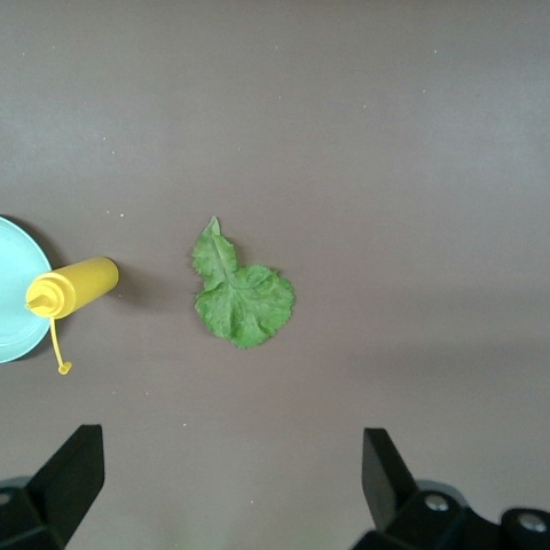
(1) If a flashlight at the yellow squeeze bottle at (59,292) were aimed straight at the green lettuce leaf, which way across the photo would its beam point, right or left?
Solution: Right
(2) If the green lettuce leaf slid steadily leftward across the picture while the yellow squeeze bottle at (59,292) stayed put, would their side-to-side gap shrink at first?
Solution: Yes
